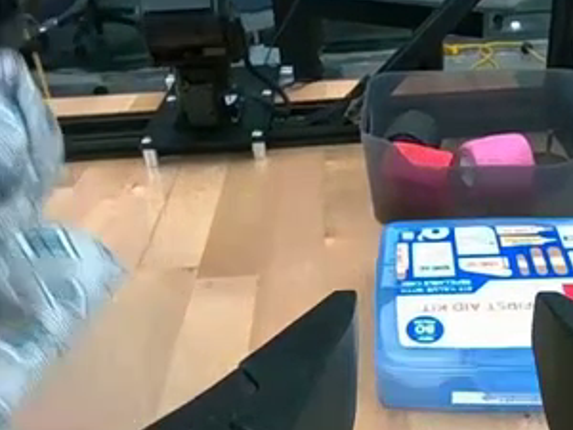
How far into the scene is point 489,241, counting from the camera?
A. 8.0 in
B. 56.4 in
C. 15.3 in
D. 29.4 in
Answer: C
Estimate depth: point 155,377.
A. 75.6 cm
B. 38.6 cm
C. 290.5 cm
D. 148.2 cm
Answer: B
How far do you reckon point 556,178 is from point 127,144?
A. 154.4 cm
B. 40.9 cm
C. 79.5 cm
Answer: B
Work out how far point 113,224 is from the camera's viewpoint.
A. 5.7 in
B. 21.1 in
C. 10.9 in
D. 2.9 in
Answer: B
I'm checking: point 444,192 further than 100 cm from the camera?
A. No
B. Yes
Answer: A
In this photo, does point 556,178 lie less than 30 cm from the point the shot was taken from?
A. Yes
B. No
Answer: B
